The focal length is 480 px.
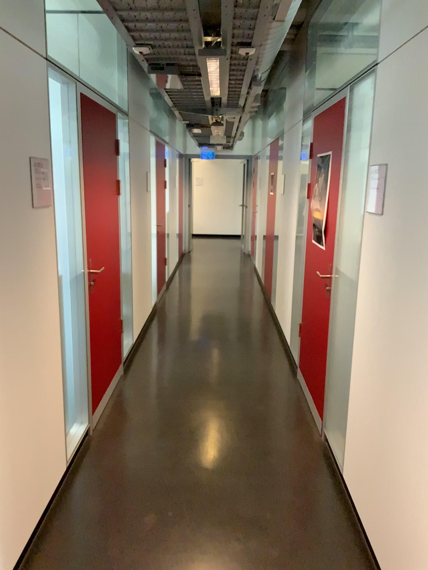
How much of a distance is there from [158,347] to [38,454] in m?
2.51

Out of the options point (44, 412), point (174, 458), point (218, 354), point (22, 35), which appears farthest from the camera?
point (218, 354)

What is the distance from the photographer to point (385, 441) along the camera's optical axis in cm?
191

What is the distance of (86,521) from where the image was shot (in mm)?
2301

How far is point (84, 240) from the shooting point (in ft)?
9.29

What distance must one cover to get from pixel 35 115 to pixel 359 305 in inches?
67.1

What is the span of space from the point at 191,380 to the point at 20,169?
246cm

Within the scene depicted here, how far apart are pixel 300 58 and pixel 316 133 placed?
1494 mm

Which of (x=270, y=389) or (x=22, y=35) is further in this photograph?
(x=270, y=389)

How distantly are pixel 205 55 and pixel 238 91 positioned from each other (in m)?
0.87

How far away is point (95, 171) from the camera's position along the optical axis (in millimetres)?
3061

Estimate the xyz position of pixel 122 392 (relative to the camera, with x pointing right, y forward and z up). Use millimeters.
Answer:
(-702, 3701, -879)

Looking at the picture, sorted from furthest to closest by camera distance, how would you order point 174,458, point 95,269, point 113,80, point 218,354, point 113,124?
point 218,354, point 113,80, point 113,124, point 95,269, point 174,458

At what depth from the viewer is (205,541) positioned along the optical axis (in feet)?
7.16

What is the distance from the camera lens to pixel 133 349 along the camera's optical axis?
14.9ft

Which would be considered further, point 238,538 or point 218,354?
point 218,354

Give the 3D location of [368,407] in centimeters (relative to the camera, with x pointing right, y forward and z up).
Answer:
(70, 216, -58)

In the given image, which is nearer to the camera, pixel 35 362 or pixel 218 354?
pixel 35 362

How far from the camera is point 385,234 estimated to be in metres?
1.95

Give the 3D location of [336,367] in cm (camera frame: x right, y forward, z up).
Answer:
(73, 283, -53)

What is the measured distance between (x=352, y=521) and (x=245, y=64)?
2.61 metres

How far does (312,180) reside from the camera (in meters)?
3.29

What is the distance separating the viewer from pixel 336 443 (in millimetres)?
2799
